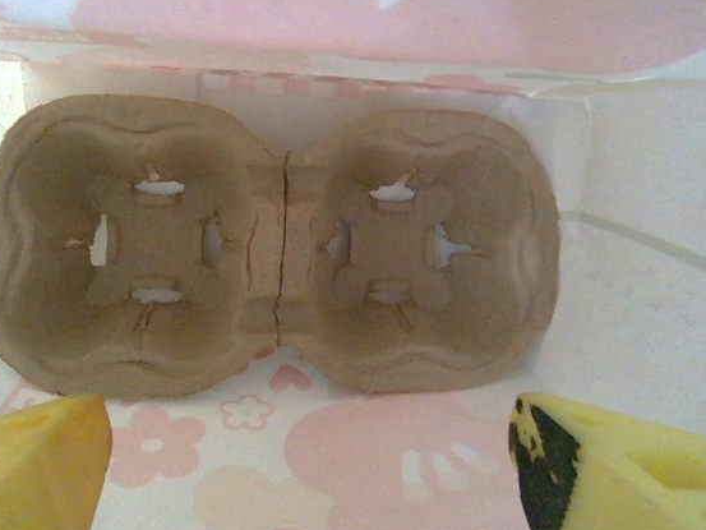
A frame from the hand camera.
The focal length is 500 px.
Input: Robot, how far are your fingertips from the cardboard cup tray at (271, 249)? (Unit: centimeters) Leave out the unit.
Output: 9.8
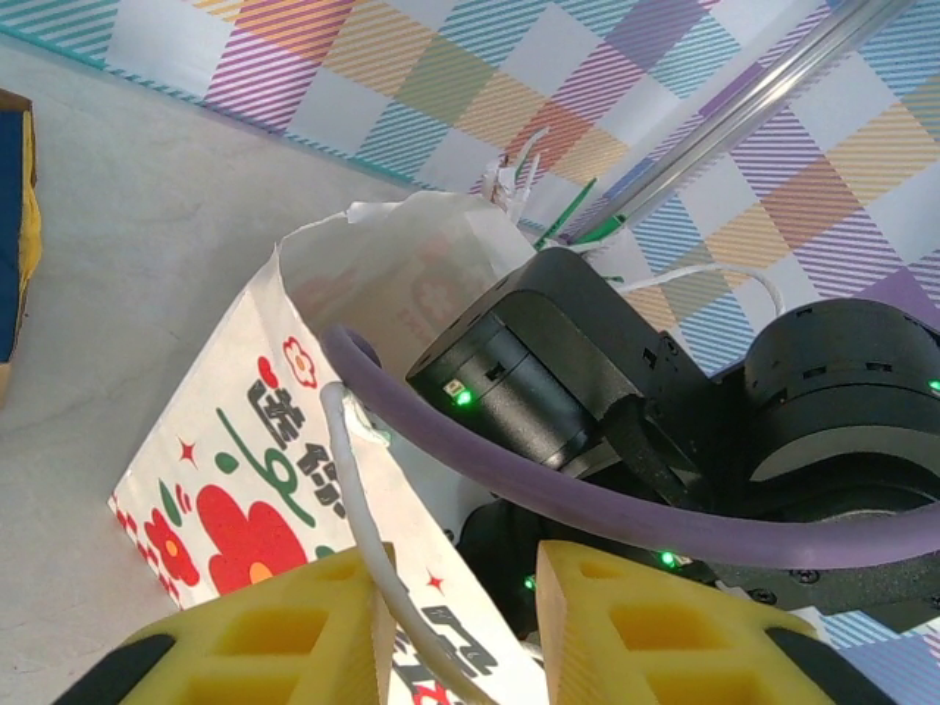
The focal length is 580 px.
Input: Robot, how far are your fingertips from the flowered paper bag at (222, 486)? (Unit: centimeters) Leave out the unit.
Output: 17.0
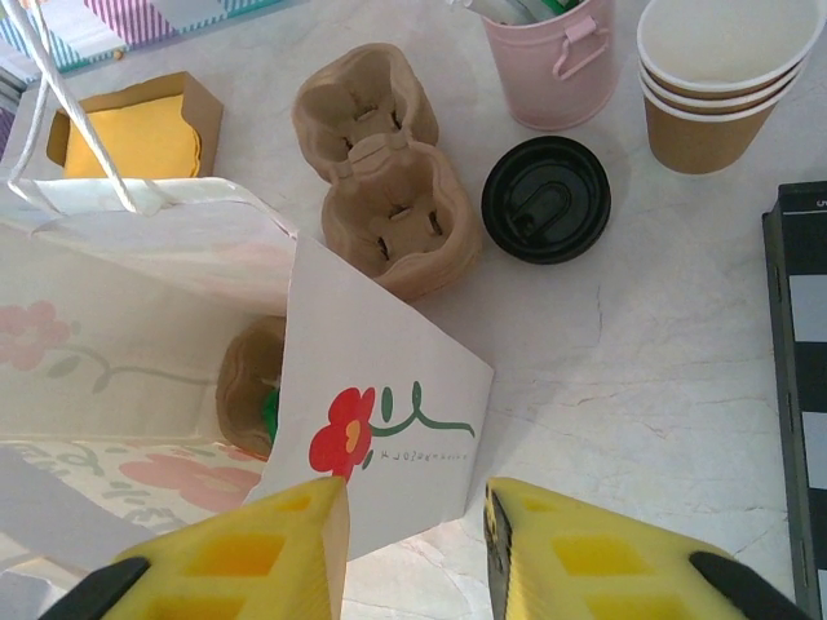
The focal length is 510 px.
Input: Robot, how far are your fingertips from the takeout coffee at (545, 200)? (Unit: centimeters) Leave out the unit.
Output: 32.7
